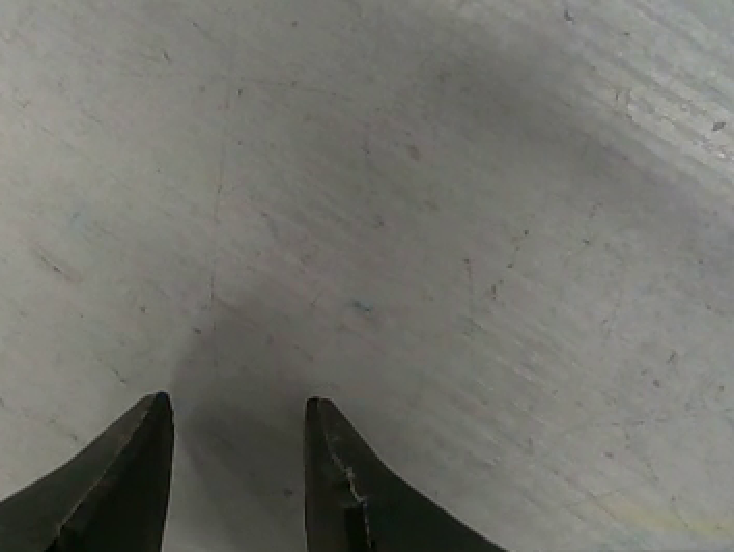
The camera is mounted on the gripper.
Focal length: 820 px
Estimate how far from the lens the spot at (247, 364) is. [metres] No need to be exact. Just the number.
0.15

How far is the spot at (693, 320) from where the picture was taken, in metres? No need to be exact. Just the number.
0.14

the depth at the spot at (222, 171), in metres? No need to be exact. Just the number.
0.14

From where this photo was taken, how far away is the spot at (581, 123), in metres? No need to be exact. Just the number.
0.13

